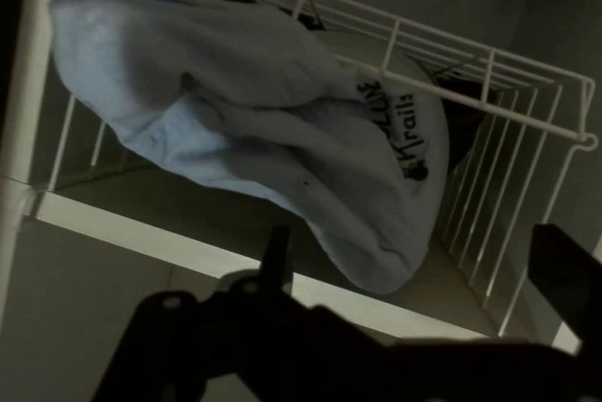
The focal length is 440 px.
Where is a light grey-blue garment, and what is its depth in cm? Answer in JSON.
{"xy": [221, 93], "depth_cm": 18.8}
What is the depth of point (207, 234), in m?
0.274
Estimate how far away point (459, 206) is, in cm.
41.7
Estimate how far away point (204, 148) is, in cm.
21.5
